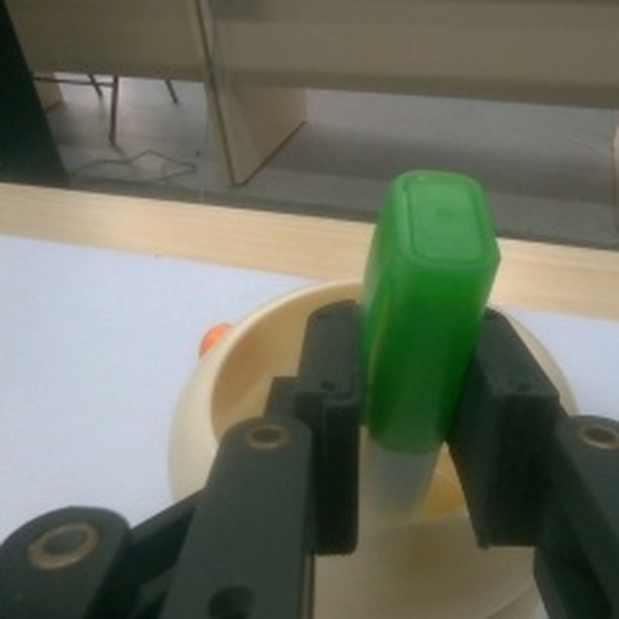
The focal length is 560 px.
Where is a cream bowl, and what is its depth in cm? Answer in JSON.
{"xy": [243, 388], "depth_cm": 14.8}
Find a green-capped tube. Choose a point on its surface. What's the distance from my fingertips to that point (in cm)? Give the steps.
Where the fingertips would meet: at (394, 342), depth ≈ 11.2 cm
Green-capped tube: at (426, 323), depth ≈ 7.9 cm
Forward = object depth - fingertip depth = 7.9 - 11.2 = -3.3 cm
Right of the fingertips ≈ 0.2 cm
Down from the fingertips ≈ -0.5 cm
Straight-line distance = sqrt(forward^2 + right^2 + down^2) = sqrt((-3.3)^2 + 0.2^2 + (-0.5)^2) = 3.3 cm
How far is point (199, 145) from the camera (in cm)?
205.3
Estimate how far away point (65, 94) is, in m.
2.570
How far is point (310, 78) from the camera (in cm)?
152.8
